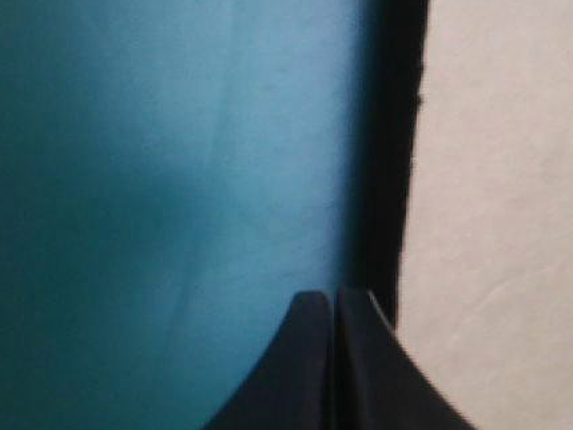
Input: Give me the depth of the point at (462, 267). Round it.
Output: 0.22 meters
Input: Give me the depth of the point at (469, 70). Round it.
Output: 0.21 meters
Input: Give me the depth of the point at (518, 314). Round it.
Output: 0.24 meters
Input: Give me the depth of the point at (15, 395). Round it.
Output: 0.19 meters
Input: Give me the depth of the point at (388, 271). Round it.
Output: 0.21 meters
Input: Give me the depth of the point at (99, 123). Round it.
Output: 0.18 meters
